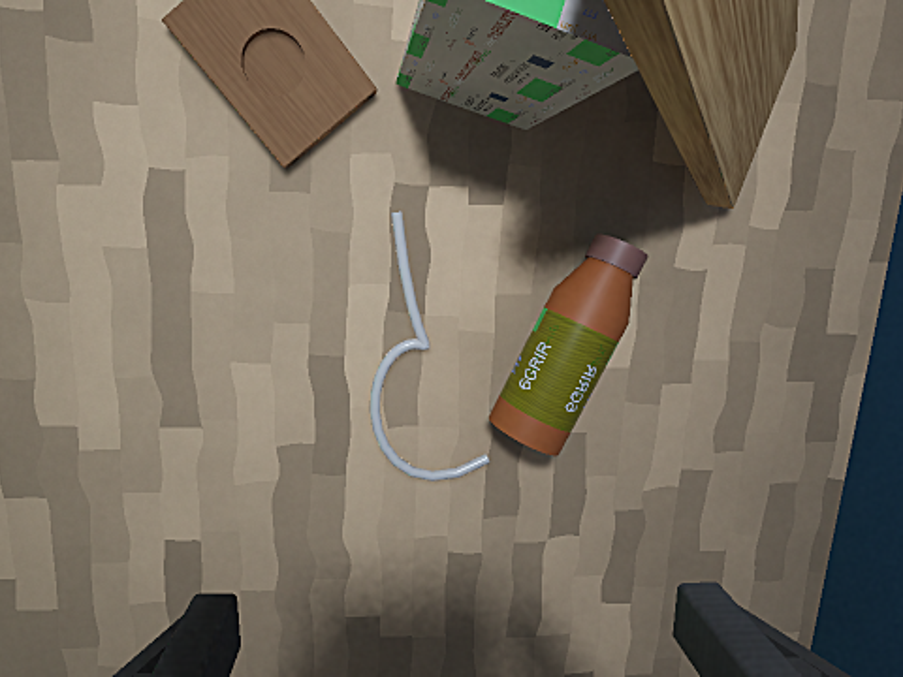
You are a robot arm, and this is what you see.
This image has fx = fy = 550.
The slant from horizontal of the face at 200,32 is 0°.
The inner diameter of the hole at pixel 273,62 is 0.031 metres.
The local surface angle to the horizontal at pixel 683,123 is 90°.
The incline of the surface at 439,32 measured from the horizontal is 90°.
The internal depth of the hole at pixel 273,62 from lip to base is 0.006 metres.
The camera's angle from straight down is 16°.
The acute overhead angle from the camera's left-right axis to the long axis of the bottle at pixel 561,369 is 64°.
